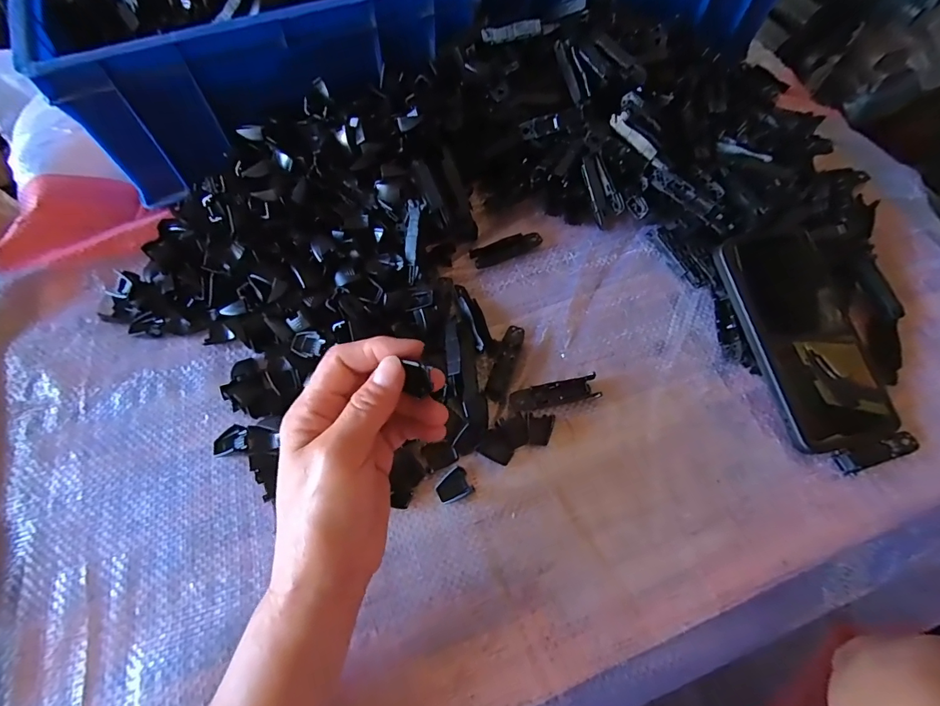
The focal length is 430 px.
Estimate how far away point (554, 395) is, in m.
0.313
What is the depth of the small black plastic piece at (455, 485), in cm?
28.9
